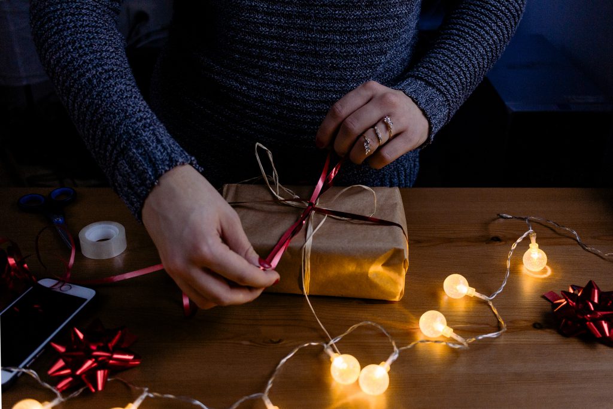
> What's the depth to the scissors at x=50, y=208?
0.965 m
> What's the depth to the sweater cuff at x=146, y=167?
0.735 m
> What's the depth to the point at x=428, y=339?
0.787 m
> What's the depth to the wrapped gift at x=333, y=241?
0.808 m
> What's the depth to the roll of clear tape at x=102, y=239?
0.920 m
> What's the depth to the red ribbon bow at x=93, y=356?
0.735 m
